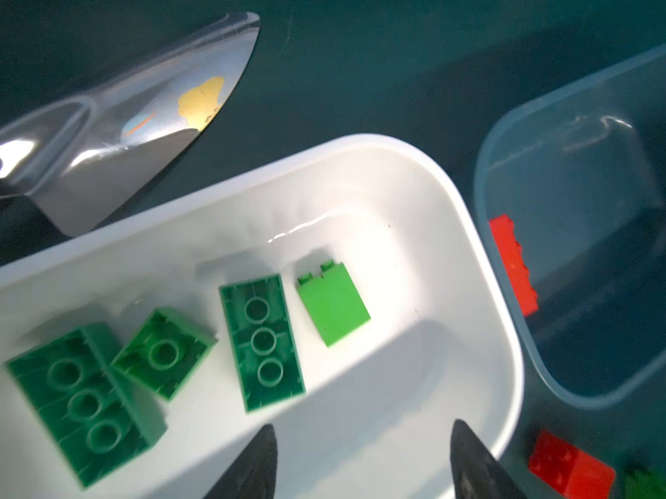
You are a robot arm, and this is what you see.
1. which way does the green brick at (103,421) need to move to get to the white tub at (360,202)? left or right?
right
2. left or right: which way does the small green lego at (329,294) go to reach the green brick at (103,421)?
left
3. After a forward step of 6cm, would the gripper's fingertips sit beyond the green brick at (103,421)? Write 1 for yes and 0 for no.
1
